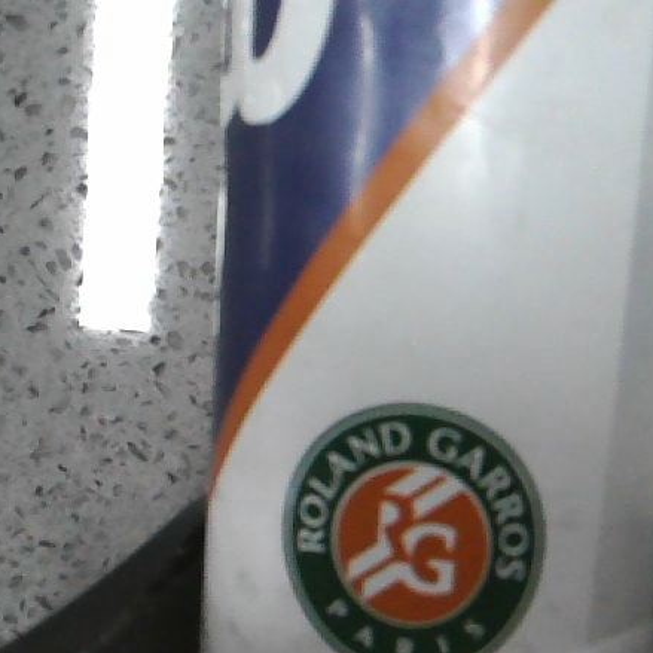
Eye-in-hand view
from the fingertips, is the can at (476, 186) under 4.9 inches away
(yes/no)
Yes.
